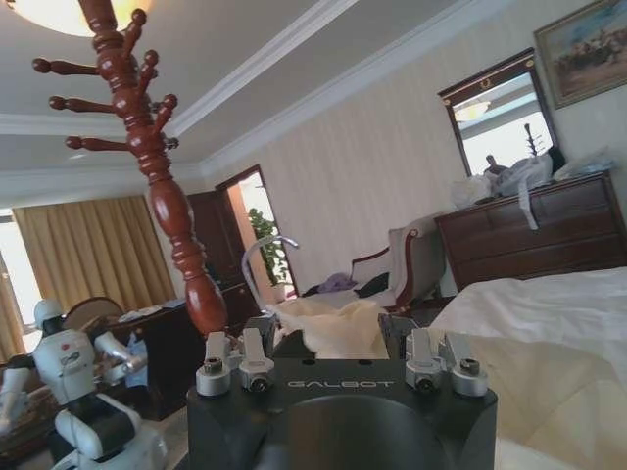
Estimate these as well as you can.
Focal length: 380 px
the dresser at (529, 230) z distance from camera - 107.0 in
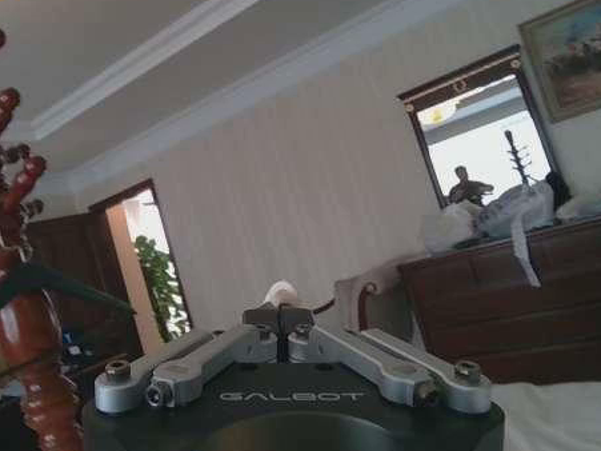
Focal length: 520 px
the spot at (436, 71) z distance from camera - 133.5 in
